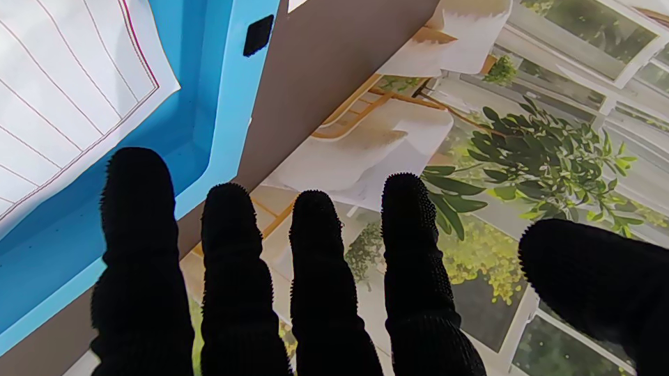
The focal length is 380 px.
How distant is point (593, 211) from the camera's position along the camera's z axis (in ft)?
2.15

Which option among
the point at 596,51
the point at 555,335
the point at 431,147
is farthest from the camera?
the point at 596,51

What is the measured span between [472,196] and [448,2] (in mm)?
519

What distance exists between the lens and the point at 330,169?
2.079 ft

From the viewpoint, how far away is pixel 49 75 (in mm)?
181

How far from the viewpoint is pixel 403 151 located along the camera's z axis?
669mm

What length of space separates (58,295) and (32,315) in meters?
0.02

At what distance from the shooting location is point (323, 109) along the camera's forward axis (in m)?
0.66

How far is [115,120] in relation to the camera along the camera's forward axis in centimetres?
24.6

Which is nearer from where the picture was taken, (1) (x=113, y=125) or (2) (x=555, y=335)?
(1) (x=113, y=125)

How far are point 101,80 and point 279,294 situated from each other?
0.39 metres

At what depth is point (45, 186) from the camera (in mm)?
232

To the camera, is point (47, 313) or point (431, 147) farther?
point (431, 147)

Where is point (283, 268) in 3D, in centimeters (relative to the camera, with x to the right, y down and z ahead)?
(-7.3, 11.5, 55.0)

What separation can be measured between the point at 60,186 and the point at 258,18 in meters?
0.17

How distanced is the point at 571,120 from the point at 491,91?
6.46 inches

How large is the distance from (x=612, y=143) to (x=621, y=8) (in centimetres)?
30.4

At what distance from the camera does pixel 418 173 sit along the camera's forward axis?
0.65m

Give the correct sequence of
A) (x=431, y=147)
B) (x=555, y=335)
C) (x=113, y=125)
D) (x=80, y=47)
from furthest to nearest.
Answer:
(x=431, y=147) → (x=555, y=335) → (x=113, y=125) → (x=80, y=47)

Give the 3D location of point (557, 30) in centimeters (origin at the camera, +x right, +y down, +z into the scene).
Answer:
(50.3, -35.9, 87.4)

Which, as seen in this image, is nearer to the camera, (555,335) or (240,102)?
(240,102)

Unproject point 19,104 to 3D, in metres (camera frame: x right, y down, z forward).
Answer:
(-0.155, -0.041, 0.177)

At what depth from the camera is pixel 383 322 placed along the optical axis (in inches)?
21.21
